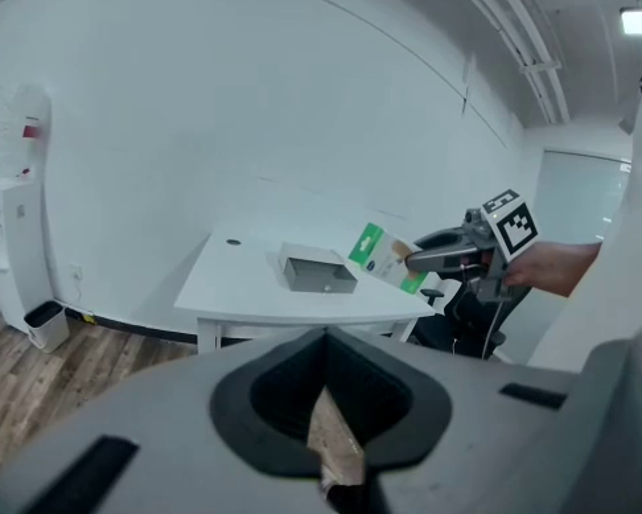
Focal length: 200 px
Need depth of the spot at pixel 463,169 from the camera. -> 126.6 centimeters
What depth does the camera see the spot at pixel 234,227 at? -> 91.0 centimeters
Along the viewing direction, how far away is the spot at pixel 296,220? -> 99.7 centimeters
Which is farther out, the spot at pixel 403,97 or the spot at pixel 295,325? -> the spot at pixel 403,97
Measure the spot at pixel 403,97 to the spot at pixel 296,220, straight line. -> 98.6 centimeters
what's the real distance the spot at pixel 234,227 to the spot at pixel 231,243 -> 13.0 centimeters
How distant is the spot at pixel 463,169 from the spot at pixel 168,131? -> 190.4 centimeters
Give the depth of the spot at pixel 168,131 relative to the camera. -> 64.0 centimeters
